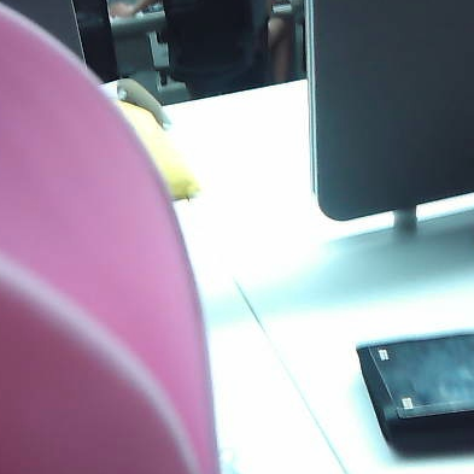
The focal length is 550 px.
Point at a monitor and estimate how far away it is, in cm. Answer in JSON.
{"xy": [436, 70], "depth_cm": 50.7}
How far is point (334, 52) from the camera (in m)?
0.48
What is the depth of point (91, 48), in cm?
295.7
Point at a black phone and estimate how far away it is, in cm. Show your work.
Location: (455, 390)
Endpoints: (458, 335), (466, 443)
Apparent span = √((466 - 458)² + (443 - 335)²) = 108 px
Actual span ≈ 7.3 cm
Depth = focal length · actual span / apparent span = 550 · 7.3 / 108 = 37.2 cm
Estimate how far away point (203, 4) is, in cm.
291.8
